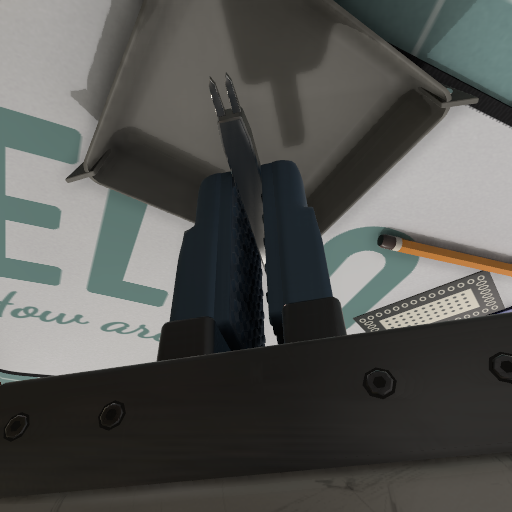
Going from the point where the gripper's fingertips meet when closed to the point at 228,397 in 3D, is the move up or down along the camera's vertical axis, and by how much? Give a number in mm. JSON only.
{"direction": "down", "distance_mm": 36}

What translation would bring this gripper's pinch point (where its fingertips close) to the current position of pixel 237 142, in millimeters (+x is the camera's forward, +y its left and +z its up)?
(-25, 6, 16)

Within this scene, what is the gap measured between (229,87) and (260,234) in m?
0.048

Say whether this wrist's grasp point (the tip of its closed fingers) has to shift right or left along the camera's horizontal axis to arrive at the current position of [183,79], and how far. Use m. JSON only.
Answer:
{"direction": "left", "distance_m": 0.027}

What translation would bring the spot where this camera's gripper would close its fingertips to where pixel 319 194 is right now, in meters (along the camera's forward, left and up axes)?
(0.049, -0.027, 0.014)

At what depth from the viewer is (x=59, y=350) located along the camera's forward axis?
289 mm

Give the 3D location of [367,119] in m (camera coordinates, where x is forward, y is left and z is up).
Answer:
(0.158, -0.043, 0.053)

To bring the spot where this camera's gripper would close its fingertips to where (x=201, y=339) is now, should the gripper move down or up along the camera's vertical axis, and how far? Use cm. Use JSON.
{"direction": "down", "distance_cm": 3.0}

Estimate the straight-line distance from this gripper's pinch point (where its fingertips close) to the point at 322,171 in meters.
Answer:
0.058

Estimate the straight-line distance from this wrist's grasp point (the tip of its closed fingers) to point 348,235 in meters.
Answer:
0.093

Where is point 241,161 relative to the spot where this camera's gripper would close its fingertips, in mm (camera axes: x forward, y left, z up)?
(-20, 5, 12)

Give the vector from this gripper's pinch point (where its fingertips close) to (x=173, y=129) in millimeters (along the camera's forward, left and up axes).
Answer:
(30, 34, 36)

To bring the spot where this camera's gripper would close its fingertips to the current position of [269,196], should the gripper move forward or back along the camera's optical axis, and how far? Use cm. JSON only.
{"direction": "back", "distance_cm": 2.5}

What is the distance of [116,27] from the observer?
135mm

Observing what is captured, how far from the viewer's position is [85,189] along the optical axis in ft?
0.606

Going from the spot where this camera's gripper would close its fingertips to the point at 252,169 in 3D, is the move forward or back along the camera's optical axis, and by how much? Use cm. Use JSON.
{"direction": "back", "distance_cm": 1.8}

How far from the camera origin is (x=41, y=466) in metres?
0.064

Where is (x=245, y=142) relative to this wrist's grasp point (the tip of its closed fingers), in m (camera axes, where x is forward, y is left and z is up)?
(-0.024, 0.004, 0.016)
